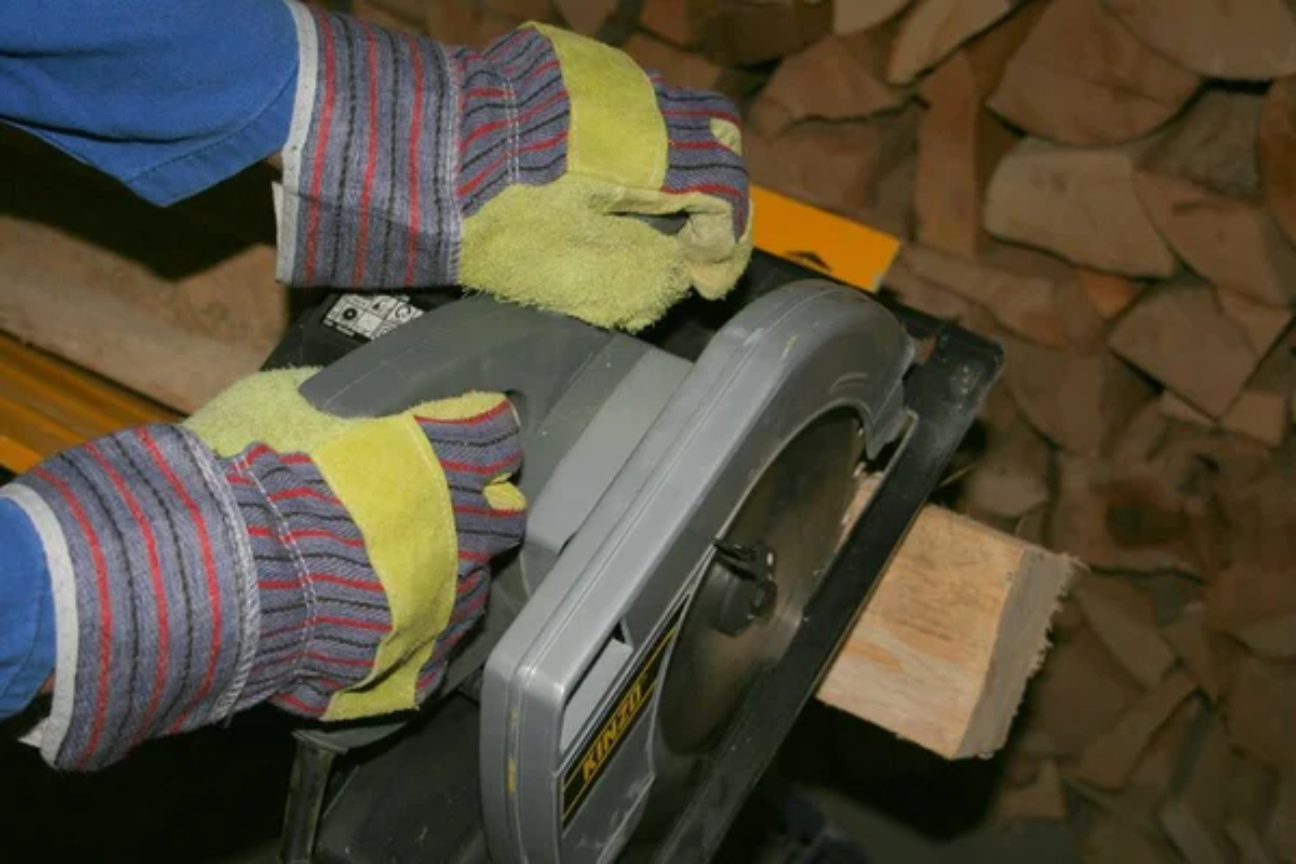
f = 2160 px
Okay, and how long is the yellow brand label on saw, in cm?
Answer: Approximately 8.1 centimetres.
Would you mind estimating how wide the wooden plank is, in cm?
Answer: The wooden plank: about 9.4 centimetres.
Please tell me how long the saw blade is. Use cm.
Answer: It measures roughly 17.6 centimetres.
